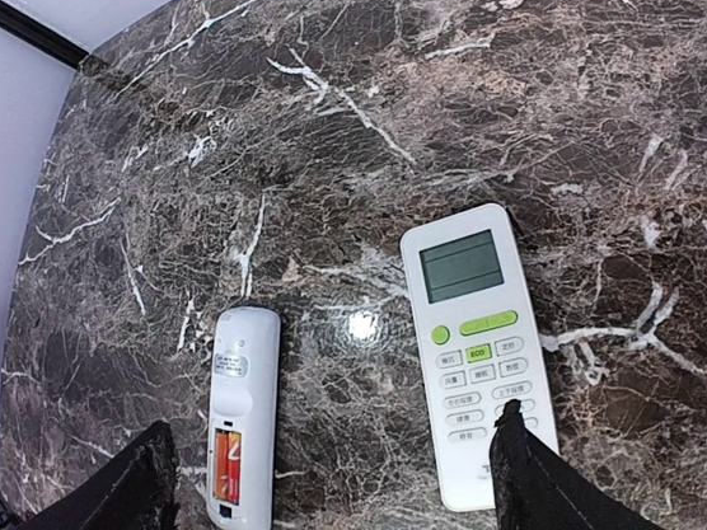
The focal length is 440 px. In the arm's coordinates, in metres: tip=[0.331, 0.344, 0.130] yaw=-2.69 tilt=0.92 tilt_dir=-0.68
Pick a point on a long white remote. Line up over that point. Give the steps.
Long white remote: at (474, 320)
Where the gripper would land: (445, 413)
Offset right in the image ≈ 0.015 m
Offset up in the image ≈ 0.040 m
Image right, in the arm's axes = (cos(yaw), sin(yaw)) = (cos(-2.69), sin(-2.69)) = (-0.900, -0.436)
Image up, in the arm's axes = (-sin(yaw), cos(yaw)) = (0.436, -0.900)
Move = offset right × image right + offset up × image up = 0.015 × (-0.900, -0.436) + 0.040 × (0.436, -0.900) = (0.004, -0.043) m
Target = tip + move = (0.331, 0.344) + (0.004, -0.043) = (0.335, 0.301) m
Distance to move = √(0.004² + (-0.043)²) = 0.043 m
Lined up before the move (within 0.02 m)? 0.043 ≥ 0.02, so no
